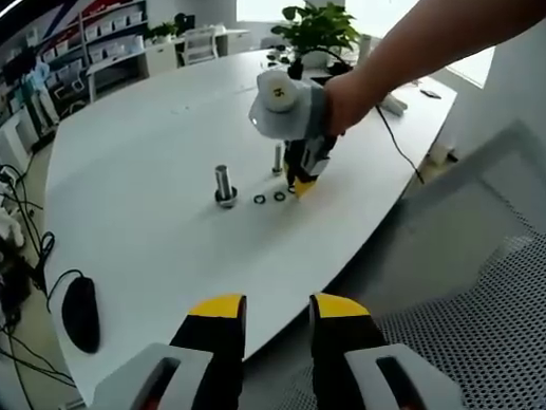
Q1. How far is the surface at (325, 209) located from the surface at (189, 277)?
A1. 22.8 centimeters

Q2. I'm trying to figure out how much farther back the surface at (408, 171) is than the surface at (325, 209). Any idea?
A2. 7.3 centimeters

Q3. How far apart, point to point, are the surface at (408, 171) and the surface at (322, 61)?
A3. 75.5 centimeters

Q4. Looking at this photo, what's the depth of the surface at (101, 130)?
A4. 54.2 centimeters

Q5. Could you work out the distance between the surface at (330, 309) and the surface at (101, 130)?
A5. 79.4 centimeters

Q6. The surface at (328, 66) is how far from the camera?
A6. 90.2 centimeters

